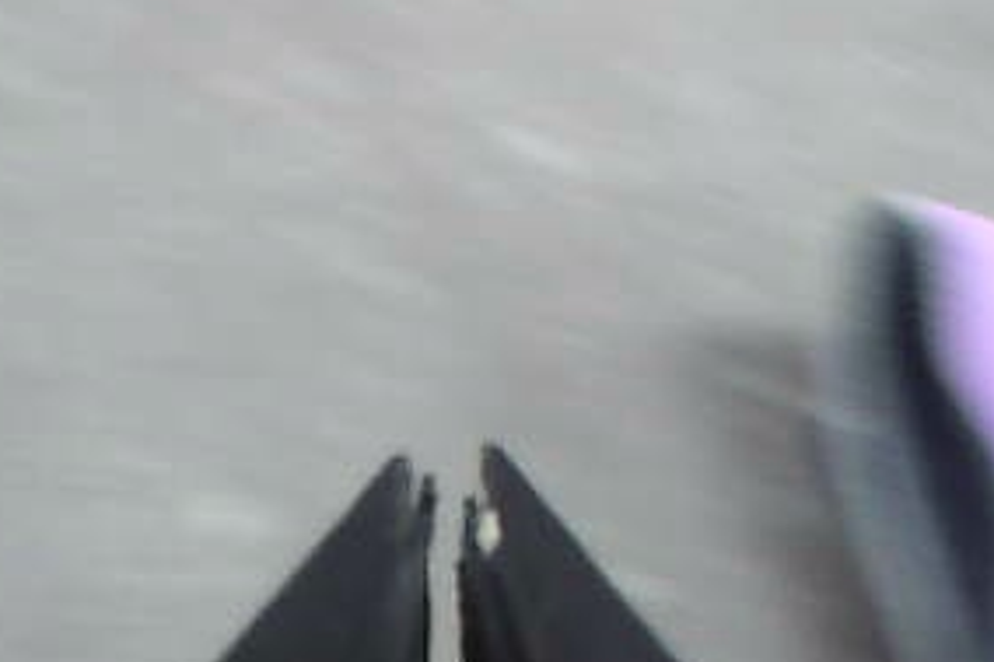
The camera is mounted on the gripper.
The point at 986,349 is 25 mm above the tabletop.
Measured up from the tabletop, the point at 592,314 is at 0 mm.
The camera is 252 mm above the tabletop.
